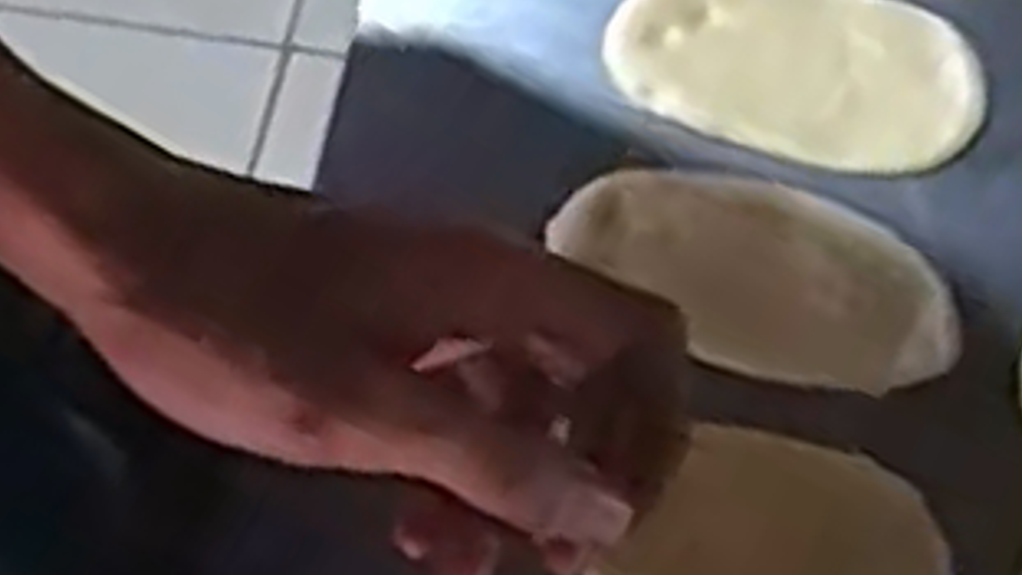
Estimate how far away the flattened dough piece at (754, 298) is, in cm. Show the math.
Opposite edges: (550, 220), (959, 357)
Physical span ≈ 12.9 cm
Apparent span = √((959 − 550)² + (357 − 220)²) = 431 px
Focal length ≈ 1910 px
Distance = focal length × physical span ÷ apparent span = 1910 × 12.9 ÷ 431 = 57.2 cm
